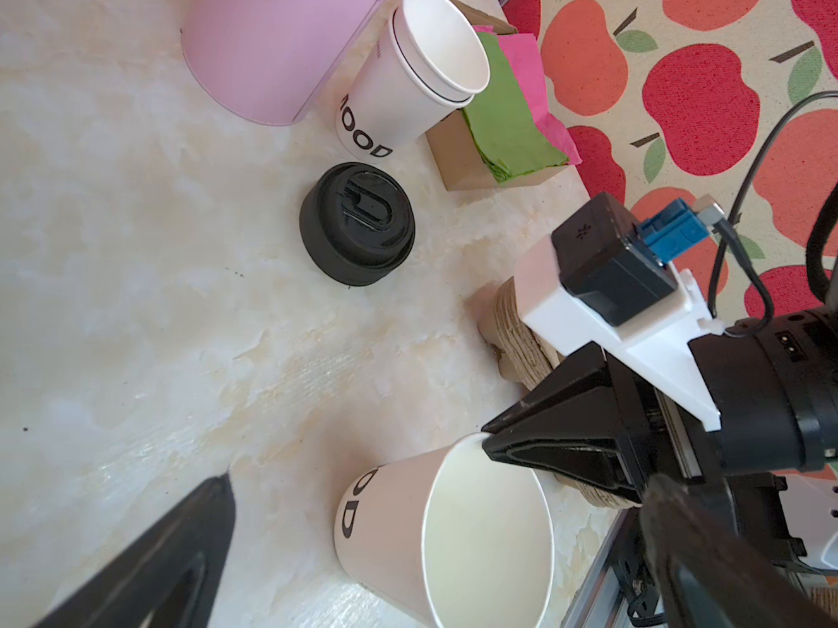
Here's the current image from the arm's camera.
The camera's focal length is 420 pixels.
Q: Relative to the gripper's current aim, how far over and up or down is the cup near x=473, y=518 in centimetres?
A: right: 2.4 centimeters, down: 15.6 centimeters
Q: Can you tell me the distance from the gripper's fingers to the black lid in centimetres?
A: 24.5 centimeters
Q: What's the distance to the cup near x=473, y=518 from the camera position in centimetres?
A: 25.0 centimeters
